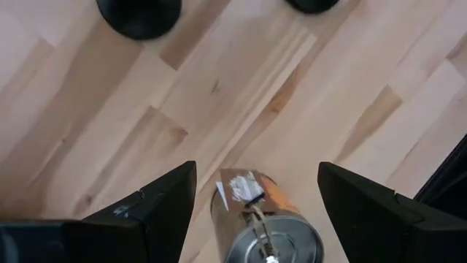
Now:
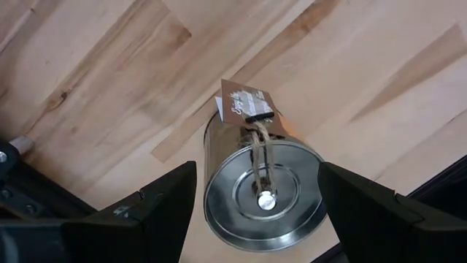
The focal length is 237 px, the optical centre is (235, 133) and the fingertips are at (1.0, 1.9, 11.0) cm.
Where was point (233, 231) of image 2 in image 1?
out of view
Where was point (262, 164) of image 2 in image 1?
[263, 234]
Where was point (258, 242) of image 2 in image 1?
out of view
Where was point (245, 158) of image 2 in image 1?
[250, 234]
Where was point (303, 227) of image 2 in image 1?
out of view
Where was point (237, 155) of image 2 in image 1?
[244, 235]
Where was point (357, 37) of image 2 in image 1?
[317, 108]
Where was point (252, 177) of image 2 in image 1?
[257, 246]
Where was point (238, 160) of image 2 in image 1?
[245, 237]
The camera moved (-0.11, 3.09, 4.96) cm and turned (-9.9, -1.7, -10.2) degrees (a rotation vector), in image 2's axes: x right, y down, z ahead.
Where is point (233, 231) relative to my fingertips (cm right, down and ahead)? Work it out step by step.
In image 1: out of view, so can't triangulate
Depth ~ 14.8 cm
Right of the camera = (x - centre x) * depth / focal length = (233 - 235) * 14.8 / 237 = -0.1 cm
Down from the camera = (y - centre y) * depth / focal length = (231 - 133) * 14.8 / 237 = 6.1 cm
Offset = (right, down, depth) - fingertips = (-0.1, 6.1, 14.8) - (1.0, 1.9, 11.0) = (-1.1, 4.2, 3.8) cm
Would the fingertips close on that exact spot? no
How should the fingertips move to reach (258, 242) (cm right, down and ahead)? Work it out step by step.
In image 1: out of view, so can't triangulate
Depth ~ 15.4 cm
Right of the camera = (x - centre x) * depth / focal length = (258 - 235) * 15.4 / 237 = 1.5 cm
Down from the camera = (y - centre y) * depth / focal length = (242 - 133) * 15.4 / 237 = 7.1 cm
Offset = (right, down, depth) - fingertips = (1.5, 7.1, 15.4) - (1.0, 1.9, 11.0) = (0.5, 5.2, 4.4) cm
Would the fingertips close on that exact spot? no
